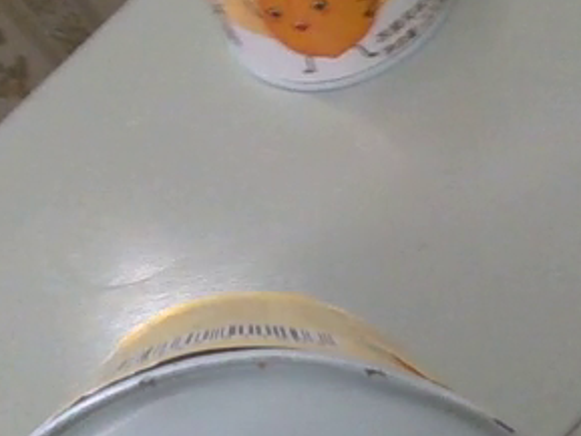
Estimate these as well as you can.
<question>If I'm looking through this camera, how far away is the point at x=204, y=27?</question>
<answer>26.5 cm, roughly.</answer>
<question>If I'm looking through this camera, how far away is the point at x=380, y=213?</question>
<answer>20.5 cm, roughly.</answer>
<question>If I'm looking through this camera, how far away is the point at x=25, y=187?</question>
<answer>25.5 cm, roughly.</answer>
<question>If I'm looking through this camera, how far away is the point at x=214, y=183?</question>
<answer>22.9 cm, roughly.</answer>
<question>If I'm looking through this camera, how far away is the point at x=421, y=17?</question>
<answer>22.2 cm, roughly.</answer>
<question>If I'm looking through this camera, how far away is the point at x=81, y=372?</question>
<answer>21.1 cm, roughly.</answer>
